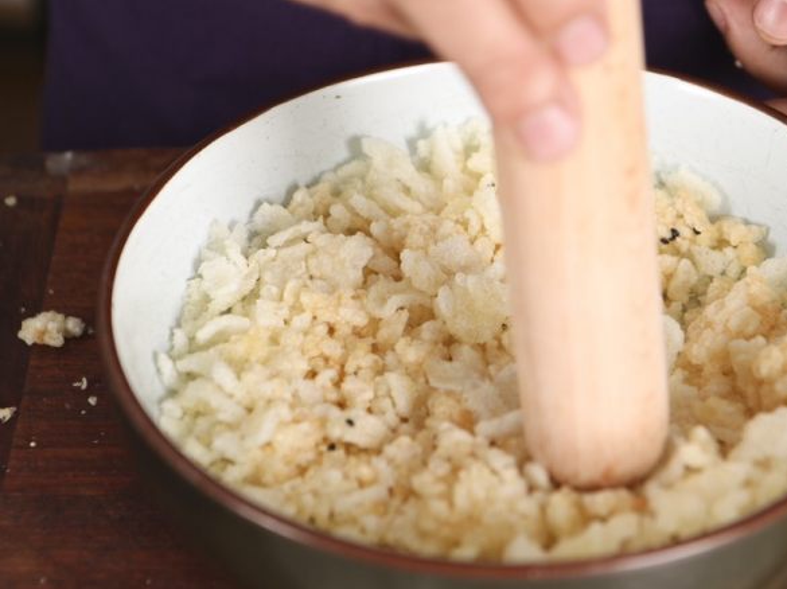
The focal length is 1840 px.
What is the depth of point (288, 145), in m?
0.538
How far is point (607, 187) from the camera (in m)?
0.422
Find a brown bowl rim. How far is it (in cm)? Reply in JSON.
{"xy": [521, 572], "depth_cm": 40.8}
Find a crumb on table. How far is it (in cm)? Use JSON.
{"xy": [50, 328], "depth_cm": 54.2}
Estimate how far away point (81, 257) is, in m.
0.578
